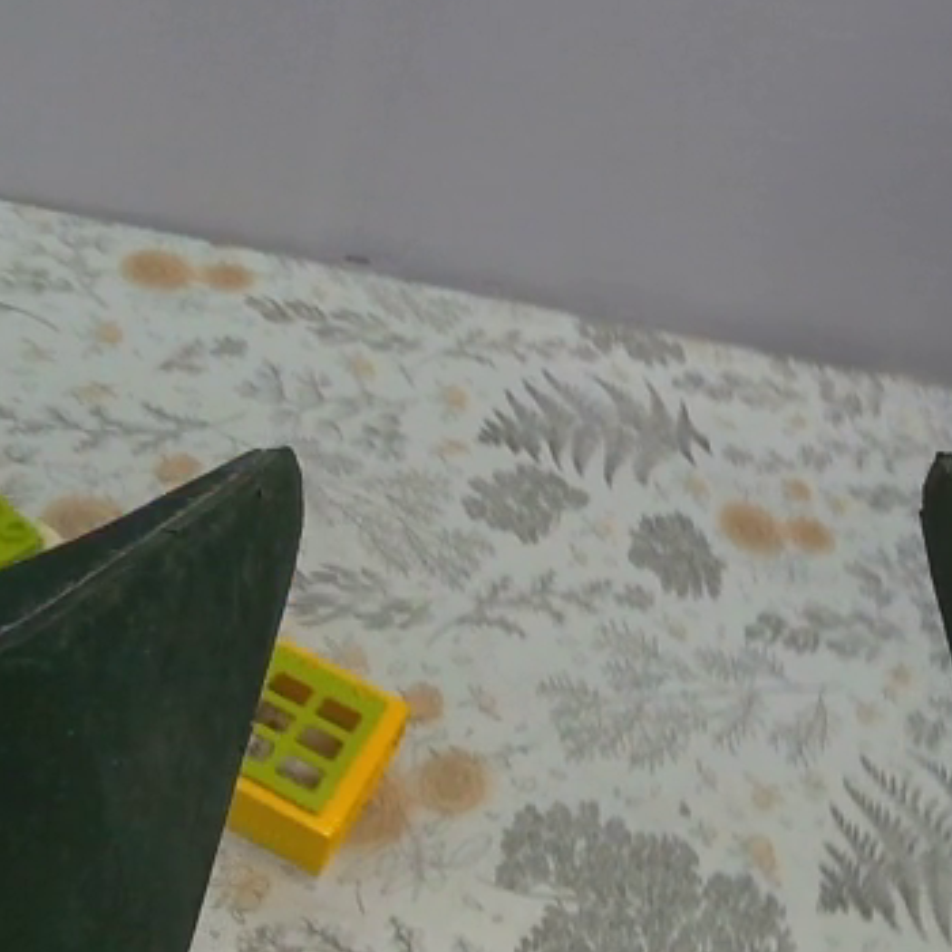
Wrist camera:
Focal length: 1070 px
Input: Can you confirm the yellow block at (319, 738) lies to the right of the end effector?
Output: Nope.
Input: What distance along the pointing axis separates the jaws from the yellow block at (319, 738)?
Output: 6.7 centimetres.
